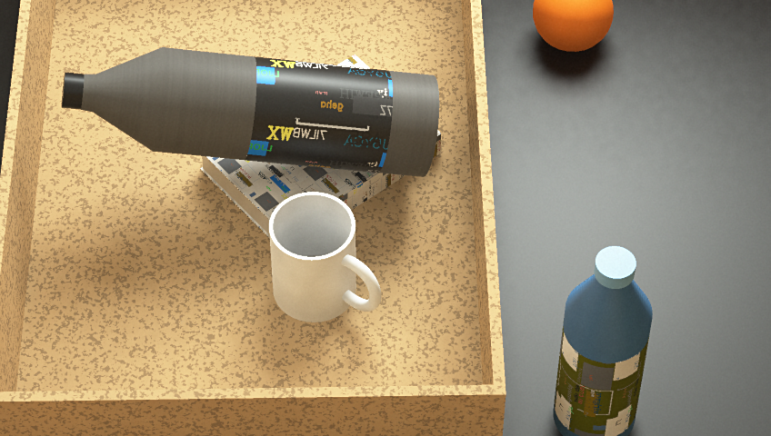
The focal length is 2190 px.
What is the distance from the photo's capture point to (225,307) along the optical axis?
6.043 ft

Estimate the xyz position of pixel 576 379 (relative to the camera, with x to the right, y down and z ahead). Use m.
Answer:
(0.148, 0.125, 1.695)

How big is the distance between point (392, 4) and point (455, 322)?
370 mm

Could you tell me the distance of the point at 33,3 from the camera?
191.3cm

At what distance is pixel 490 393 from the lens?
1649 mm

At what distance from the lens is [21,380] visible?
70.70 inches

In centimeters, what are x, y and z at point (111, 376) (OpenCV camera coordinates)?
(-22.5, 13.0, 179.8)

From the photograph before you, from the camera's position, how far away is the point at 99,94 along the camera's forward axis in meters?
1.807

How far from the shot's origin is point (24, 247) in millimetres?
1842

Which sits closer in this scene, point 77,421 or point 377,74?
point 77,421

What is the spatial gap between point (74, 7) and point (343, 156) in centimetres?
37.0

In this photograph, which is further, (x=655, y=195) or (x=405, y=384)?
(x=655, y=195)

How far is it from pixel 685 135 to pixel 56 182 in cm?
56.2

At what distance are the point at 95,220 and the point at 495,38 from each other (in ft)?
1.368

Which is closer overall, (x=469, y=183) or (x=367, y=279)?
(x=367, y=279)

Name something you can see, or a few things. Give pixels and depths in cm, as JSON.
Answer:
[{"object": "mug", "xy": [320, 276], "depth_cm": 178.3}]

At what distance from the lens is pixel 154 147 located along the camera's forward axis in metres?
1.818

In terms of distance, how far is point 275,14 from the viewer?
2.051 m
